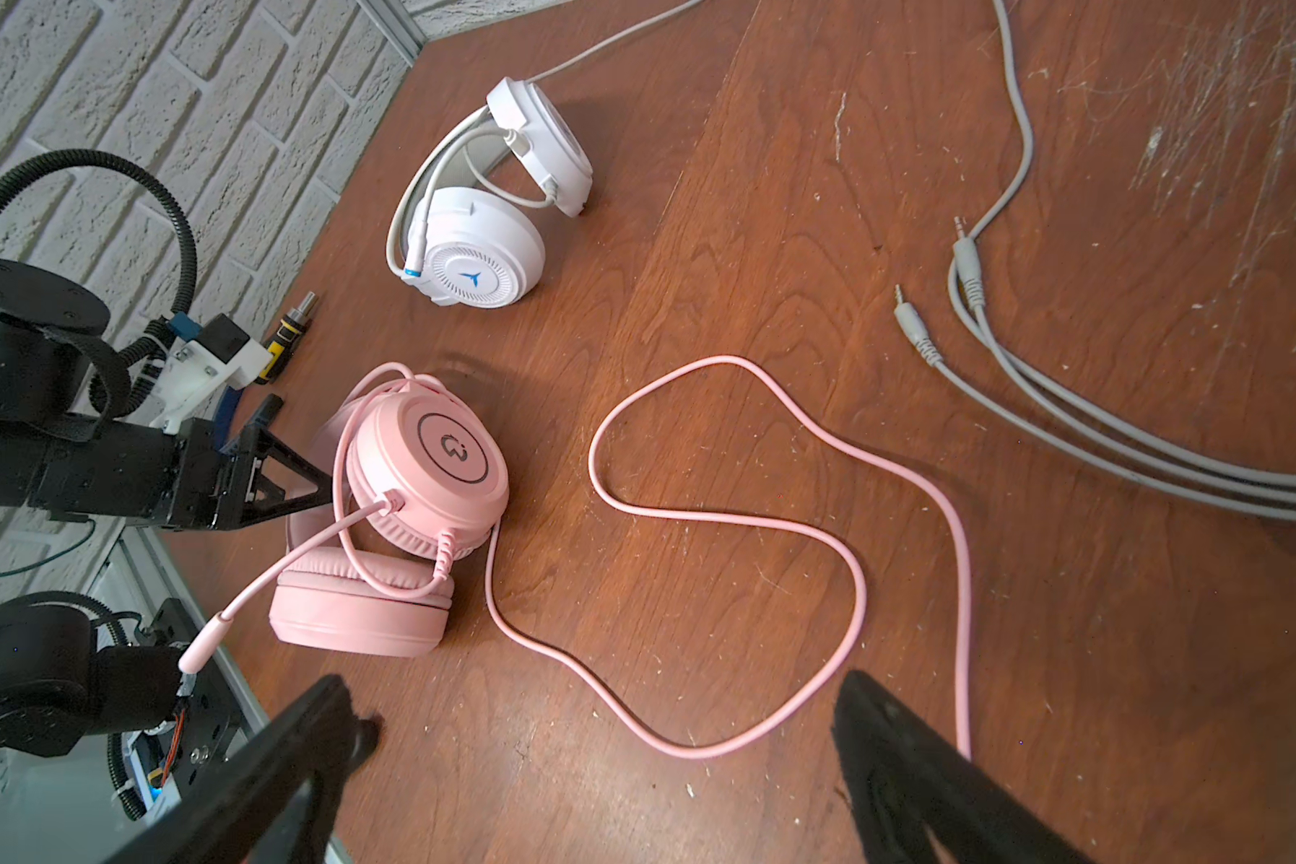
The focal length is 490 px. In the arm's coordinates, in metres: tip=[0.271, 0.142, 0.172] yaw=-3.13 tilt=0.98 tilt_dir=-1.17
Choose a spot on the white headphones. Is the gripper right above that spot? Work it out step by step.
White headphones: at (476, 254)
Going straight down, the gripper lands at: (761, 666)
Error right in the picture ~ -0.145 m
Error up in the picture ~ 0.245 m
Picture right, in the arm's axes = (cos(yaw), sin(yaw)) = (cos(-3.13), sin(-3.13)) = (-1.000, -0.012)
Picture up, in the arm's axes = (-sin(yaw), cos(yaw)) = (0.012, -1.000)
Move = error right * picture right + error up * picture up = -0.145 * (-1.000, -0.012) + 0.245 * (0.012, -1.000) = (0.148, -0.243) m
Target = tip + move = (0.271, 0.142) + (0.148, -0.243) = (0.419, -0.101) m
Distance to move = sqrt(0.148**2 + (-0.243)**2) = 0.285 m
Lined up (within 0.02 m)? 0.285 >= 0.02, so no
